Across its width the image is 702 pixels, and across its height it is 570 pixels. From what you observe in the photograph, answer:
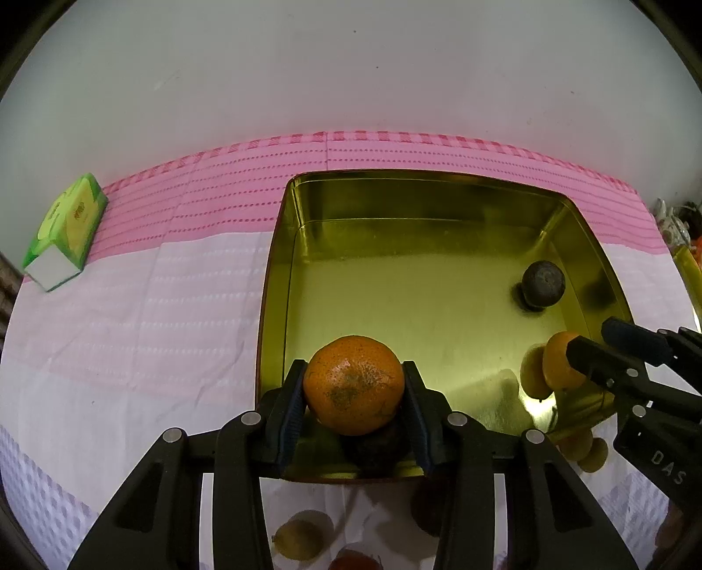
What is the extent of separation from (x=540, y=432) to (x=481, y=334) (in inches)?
4.17

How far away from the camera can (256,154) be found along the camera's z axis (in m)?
0.260

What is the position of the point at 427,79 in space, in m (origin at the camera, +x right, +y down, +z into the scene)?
(0.085, -0.243, 0.220)

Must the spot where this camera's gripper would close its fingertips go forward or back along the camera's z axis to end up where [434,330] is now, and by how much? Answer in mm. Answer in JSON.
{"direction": "forward", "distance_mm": 34}

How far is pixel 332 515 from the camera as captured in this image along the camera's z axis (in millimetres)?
110

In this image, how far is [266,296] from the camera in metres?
0.120

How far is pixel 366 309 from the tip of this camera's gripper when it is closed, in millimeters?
50

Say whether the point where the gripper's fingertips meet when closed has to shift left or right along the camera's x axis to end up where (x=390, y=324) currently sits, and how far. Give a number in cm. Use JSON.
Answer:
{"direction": "right", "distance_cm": 2.5}

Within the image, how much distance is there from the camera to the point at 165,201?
0.769ft

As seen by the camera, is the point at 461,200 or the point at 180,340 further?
the point at 461,200

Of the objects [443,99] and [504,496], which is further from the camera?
[443,99]

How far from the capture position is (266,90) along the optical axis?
22.5 centimetres

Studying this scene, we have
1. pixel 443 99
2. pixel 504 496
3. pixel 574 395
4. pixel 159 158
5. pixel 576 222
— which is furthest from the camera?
pixel 159 158

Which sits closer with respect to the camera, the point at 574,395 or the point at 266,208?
the point at 574,395

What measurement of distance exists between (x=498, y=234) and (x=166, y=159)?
0.410m

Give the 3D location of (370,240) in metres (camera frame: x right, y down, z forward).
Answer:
(0.014, -0.043, 0.200)

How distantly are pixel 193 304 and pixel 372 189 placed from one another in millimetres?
154

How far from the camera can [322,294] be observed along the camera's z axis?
0.582 ft

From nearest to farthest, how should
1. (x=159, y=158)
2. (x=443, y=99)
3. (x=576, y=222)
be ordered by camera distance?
1. (x=576, y=222)
2. (x=443, y=99)
3. (x=159, y=158)

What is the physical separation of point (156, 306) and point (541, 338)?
29.3 centimetres

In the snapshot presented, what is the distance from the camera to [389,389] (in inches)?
3.79

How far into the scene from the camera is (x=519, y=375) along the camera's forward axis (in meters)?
0.148

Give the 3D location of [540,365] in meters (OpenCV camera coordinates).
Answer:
(0.132, 0.048, 0.150)

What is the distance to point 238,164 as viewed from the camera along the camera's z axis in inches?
9.96

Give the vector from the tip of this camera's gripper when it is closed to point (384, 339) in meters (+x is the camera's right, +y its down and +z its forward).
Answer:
(0.020, -0.009, 0.032)

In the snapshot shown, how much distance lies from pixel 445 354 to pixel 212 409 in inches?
5.81

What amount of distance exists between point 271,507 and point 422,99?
0.390 m
